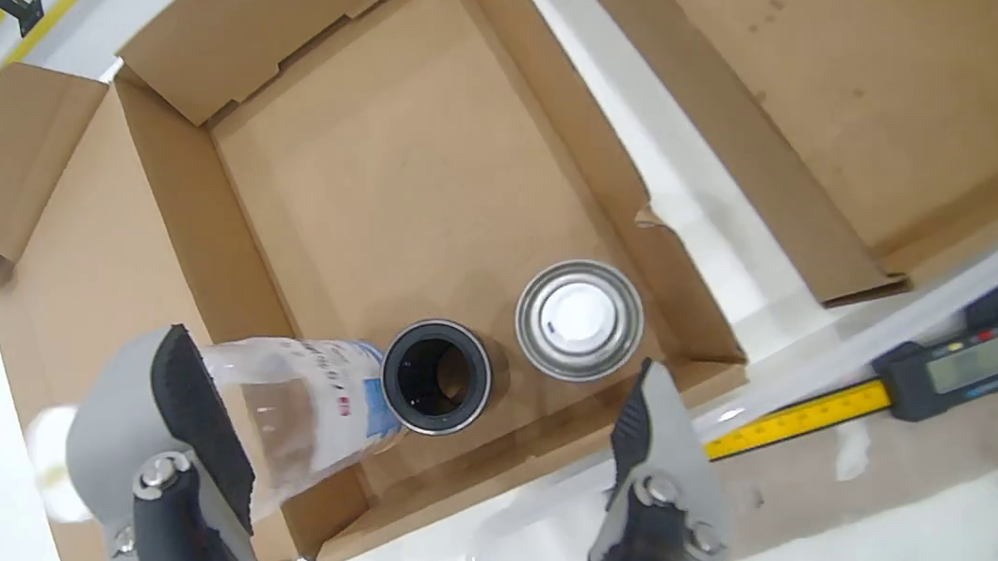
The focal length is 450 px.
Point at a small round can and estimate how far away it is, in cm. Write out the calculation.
Position in the image: (580, 316)
Edges: (515, 321), (644, 321)
Apparent span = 644 - 515 = 129 px
Actual span ≈ 4.3 cm
Depth = focal length × actual span / apparent span = 450 × 4.3 / 129 = 15.0 cm
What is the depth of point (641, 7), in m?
0.206
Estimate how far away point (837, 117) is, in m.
0.215
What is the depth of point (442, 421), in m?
0.196
